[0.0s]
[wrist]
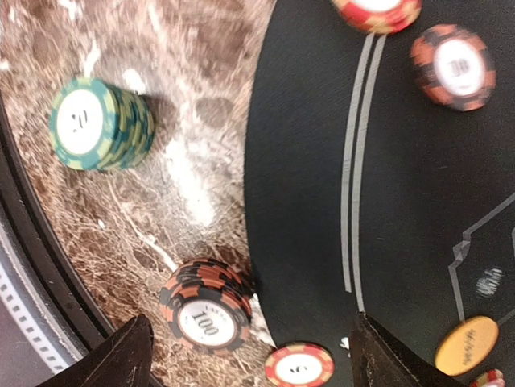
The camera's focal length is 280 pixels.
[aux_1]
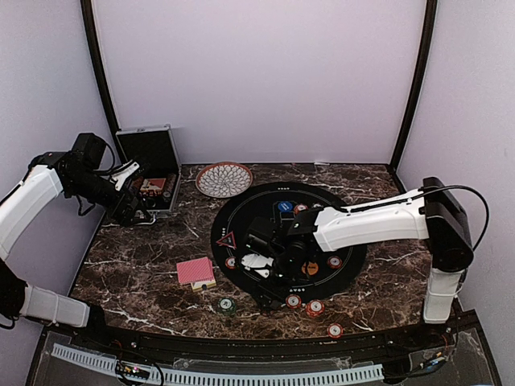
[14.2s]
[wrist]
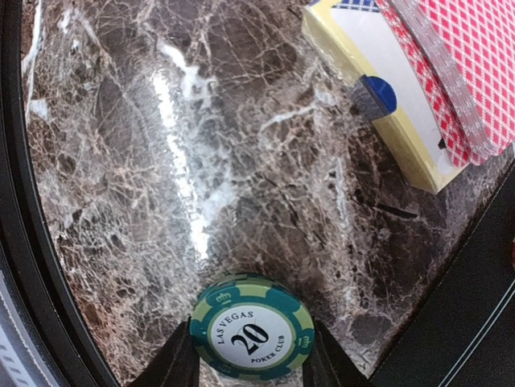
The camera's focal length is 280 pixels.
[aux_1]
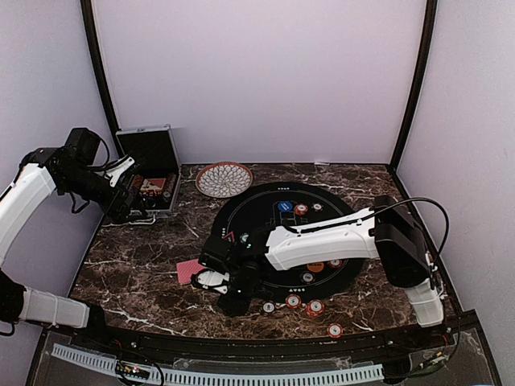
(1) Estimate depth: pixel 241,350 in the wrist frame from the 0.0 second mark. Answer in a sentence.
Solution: Looking through the camera, pixel 241,350 in the wrist frame from the 0.0 second mark is about 0.144 meters away.
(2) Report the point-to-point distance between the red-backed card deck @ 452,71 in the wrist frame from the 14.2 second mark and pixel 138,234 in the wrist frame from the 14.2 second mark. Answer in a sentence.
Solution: In the real scene, the red-backed card deck @ 452,71 in the wrist frame from the 14.2 second mark and pixel 138,234 in the wrist frame from the 14.2 second mark are separated by 0.112 meters, point to point.
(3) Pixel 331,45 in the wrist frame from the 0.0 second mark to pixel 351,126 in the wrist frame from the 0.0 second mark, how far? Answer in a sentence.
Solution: In the real scene, pixel 331,45 in the wrist frame from the 0.0 second mark and pixel 351,126 in the wrist frame from the 0.0 second mark are separated by 0.037 meters, point to point.
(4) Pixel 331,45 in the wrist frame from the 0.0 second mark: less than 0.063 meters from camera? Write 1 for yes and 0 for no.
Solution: 0
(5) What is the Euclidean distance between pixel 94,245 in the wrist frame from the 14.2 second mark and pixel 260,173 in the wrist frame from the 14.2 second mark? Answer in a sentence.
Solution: Pixel 94,245 in the wrist frame from the 14.2 second mark and pixel 260,173 in the wrist frame from the 14.2 second mark are 0.075 meters apart.
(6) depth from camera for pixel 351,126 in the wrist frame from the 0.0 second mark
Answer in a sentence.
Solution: Pixel 351,126 in the wrist frame from the 0.0 second mark appears at a camera distance of 0.112 meters.
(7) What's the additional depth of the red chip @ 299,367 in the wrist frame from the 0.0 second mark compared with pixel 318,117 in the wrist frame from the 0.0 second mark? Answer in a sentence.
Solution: The extra depth of the red chip @ 299,367 in the wrist frame from the 0.0 second mark over pixel 318,117 in the wrist frame from the 0.0 second mark is 0.023 meters.
